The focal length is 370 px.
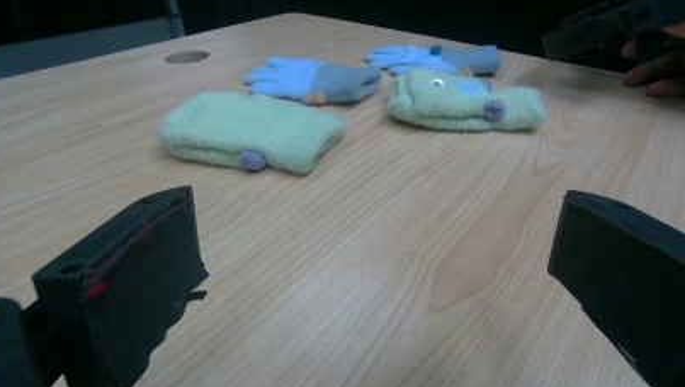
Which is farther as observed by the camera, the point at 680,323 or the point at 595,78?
the point at 595,78

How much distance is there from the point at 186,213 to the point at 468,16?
55.7 cm

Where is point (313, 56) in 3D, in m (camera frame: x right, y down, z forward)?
(-0.033, -0.155, 0.414)

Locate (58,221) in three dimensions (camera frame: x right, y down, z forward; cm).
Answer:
(-15.1, 1.5, 19.3)

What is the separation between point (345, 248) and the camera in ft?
0.580

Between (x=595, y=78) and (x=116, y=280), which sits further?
(x=595, y=78)

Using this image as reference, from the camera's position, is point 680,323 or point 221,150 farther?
point 221,150

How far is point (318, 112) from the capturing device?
25.3 centimetres

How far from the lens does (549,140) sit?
0.261 m

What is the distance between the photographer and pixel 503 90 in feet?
0.932

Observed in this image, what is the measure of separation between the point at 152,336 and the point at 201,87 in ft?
1.039

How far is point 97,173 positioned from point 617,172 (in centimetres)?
32.6

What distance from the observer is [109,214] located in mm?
196

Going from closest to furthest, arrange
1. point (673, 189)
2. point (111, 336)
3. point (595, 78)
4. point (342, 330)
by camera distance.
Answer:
1. point (111, 336)
2. point (342, 330)
3. point (673, 189)
4. point (595, 78)

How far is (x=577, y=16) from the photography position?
12.91 inches

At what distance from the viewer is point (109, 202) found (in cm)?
20.5

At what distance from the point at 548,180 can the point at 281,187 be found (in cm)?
16.0

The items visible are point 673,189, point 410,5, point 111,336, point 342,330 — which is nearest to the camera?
point 111,336

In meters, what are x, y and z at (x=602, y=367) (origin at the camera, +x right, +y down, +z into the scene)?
(0.092, 0.061, 0.130)

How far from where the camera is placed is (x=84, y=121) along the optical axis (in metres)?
0.290

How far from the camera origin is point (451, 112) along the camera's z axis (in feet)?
0.855

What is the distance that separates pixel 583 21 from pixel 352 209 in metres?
0.273

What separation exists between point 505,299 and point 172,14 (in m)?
1.475
